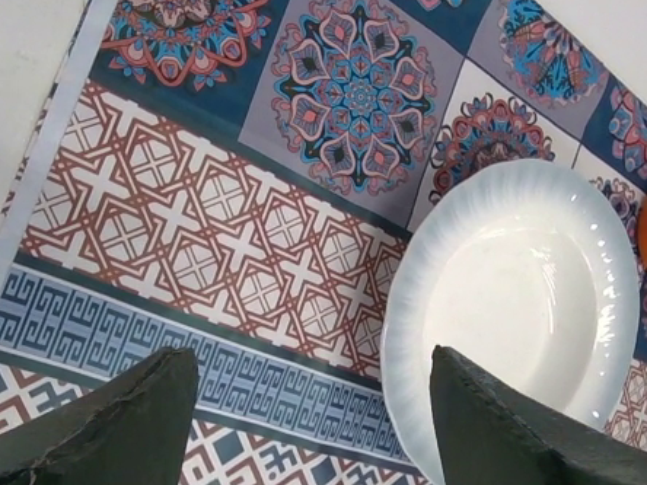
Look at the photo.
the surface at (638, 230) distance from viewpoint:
44.7 centimetres.
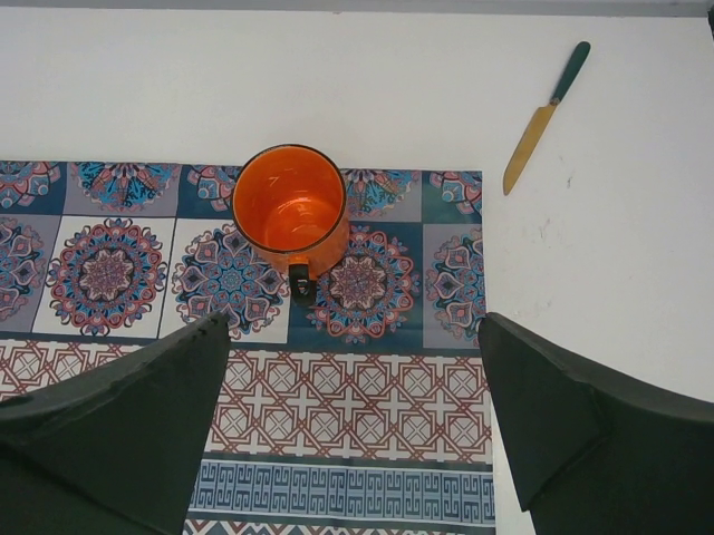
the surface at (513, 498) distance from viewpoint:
33.5 centimetres.
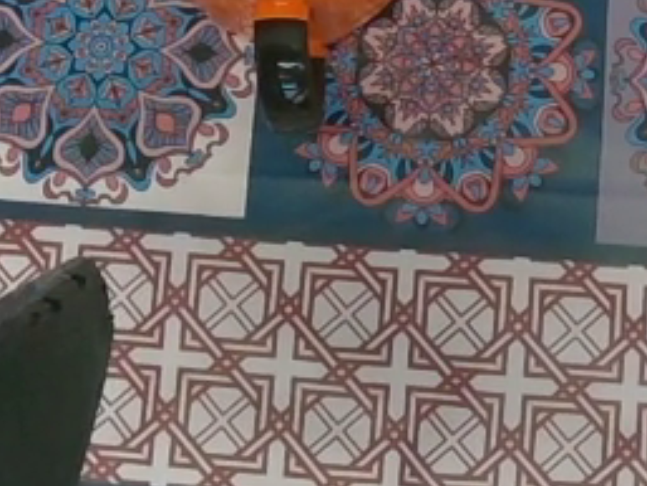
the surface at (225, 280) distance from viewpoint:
33.3 centimetres.
